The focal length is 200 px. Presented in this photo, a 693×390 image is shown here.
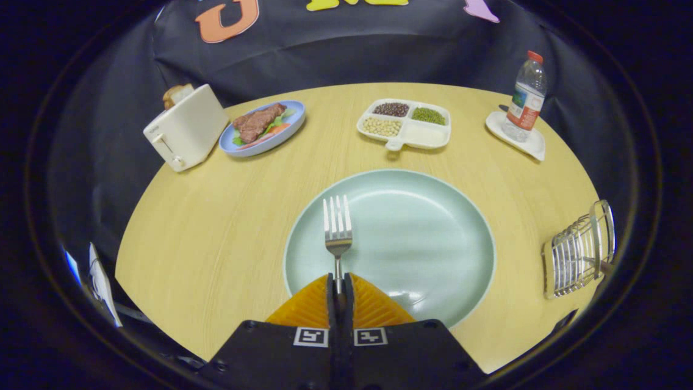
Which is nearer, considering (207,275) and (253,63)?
(207,275)

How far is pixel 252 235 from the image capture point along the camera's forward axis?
22.0 cm

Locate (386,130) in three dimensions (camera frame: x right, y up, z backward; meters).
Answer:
(0.067, 0.123, -0.310)

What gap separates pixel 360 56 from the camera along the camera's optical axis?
20.61 inches

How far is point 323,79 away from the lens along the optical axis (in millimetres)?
607

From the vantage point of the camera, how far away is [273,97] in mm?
565

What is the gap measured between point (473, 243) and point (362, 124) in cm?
28.4

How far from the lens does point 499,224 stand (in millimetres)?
187

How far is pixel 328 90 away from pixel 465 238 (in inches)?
22.82

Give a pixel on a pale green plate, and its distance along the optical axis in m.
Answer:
(431, 235), 0.192 m

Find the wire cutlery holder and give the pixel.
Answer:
(578, 250)

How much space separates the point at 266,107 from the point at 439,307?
0.51 m

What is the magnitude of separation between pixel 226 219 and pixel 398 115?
14.33 inches

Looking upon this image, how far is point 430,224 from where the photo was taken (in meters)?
0.20

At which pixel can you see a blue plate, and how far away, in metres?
(276,141), 0.313 metres

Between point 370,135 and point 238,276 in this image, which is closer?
point 238,276

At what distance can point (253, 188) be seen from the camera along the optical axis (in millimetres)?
275

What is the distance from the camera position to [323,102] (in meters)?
0.46

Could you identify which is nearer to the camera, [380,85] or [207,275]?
[207,275]

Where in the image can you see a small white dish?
(517,138)

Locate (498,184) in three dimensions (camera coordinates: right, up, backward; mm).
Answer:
(226, 17, -227)

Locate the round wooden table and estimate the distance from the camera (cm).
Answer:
(205, 235), 22.6 cm

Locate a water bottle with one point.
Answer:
(526, 99)
